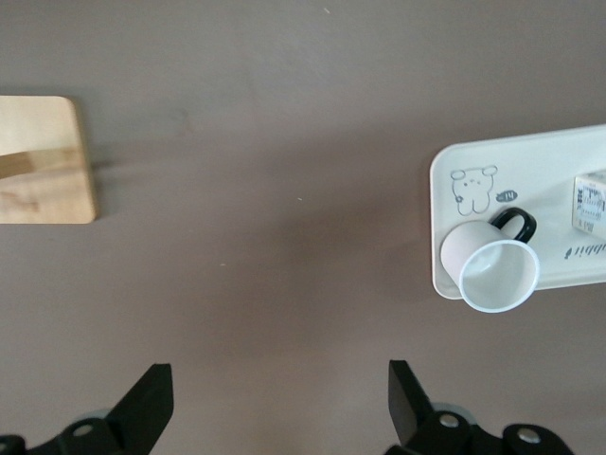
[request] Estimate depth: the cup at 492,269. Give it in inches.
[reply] 20.0 in.
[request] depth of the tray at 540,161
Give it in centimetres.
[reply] 46.1 cm.
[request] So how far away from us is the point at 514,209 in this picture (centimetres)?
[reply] 45.3 cm.
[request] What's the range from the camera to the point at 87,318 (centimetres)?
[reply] 54.9 cm.
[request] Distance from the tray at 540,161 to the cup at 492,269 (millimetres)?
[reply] 154 mm.
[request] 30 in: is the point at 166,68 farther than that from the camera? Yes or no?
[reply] No.
